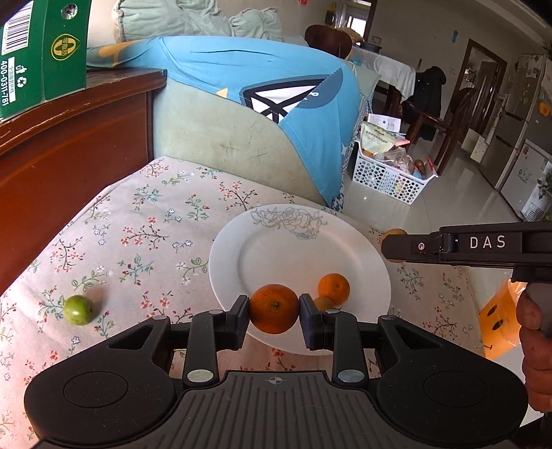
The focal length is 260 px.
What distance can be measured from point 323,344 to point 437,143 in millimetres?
2912

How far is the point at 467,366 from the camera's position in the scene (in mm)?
52

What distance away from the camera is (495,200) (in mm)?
1892

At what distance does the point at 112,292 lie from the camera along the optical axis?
0.220 metres

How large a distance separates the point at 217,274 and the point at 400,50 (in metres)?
4.752

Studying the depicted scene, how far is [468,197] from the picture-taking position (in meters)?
1.647

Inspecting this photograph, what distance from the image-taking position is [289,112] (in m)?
0.309

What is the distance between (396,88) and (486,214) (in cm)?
132.3

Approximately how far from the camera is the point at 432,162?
3.577 ft

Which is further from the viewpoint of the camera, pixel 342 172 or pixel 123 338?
pixel 342 172

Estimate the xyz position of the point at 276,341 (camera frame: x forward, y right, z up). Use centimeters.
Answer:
(20.9, 0.0, -8.8)

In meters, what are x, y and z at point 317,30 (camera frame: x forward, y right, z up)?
(1.454, 0.305, 1.561)

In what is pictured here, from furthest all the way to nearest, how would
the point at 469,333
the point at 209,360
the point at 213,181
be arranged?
the point at 213,181, the point at 469,333, the point at 209,360

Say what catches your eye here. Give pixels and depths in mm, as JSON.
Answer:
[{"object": "white plate", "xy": [276, 242], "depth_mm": 306}]

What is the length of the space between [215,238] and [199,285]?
0.069 m

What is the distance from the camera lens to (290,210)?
34.0 centimetres

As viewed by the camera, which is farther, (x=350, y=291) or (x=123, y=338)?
(x=350, y=291)

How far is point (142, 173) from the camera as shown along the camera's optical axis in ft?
1.190
